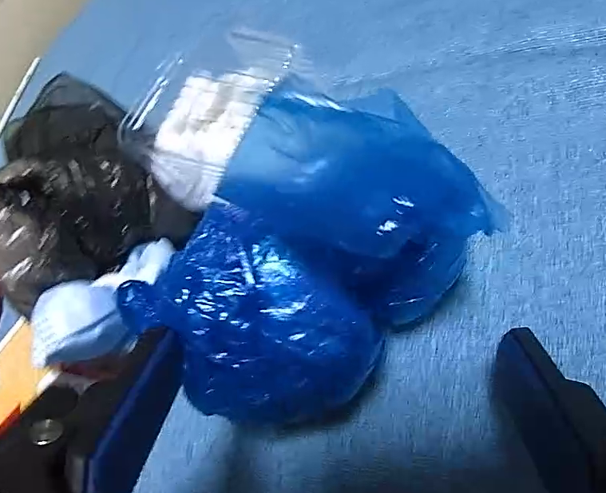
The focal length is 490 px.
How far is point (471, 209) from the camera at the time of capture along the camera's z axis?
0.12 meters

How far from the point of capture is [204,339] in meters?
0.12

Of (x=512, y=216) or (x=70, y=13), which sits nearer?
(x=512, y=216)

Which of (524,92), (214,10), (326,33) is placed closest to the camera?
(524,92)

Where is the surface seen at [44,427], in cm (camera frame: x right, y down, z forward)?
(-4.8, 3.4, 7.7)

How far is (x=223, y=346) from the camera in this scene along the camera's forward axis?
0.12 meters

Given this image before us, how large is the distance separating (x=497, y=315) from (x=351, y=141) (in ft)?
0.22

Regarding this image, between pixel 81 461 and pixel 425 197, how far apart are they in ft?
0.31

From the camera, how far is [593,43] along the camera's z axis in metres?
0.15

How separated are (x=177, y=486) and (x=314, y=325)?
0.338 feet

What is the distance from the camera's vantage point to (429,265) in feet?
0.42

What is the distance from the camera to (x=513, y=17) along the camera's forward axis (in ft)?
0.58

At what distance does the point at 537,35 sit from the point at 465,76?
1.38 inches

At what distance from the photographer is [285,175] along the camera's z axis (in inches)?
4.54

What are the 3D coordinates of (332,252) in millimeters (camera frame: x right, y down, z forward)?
(7, 2, 123)

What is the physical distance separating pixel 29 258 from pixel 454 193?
0.14 m

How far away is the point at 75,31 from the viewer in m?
0.51

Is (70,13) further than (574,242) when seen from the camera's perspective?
Yes

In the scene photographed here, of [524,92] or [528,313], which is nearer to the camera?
[528,313]

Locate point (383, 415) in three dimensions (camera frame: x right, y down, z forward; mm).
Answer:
(24, 52, 143)

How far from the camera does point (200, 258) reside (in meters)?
0.13

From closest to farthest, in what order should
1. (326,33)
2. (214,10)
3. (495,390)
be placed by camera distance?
(495,390)
(326,33)
(214,10)

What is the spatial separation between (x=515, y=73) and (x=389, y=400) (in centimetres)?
12.6
